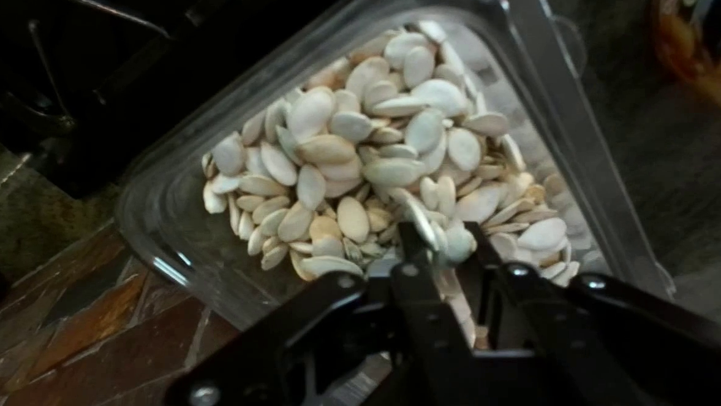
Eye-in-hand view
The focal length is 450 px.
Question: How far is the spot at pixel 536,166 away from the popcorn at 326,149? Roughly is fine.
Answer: 8cm

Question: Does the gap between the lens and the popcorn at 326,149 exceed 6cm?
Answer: Yes

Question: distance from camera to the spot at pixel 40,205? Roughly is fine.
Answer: 45cm

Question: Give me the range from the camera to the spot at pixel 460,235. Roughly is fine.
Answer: 16cm

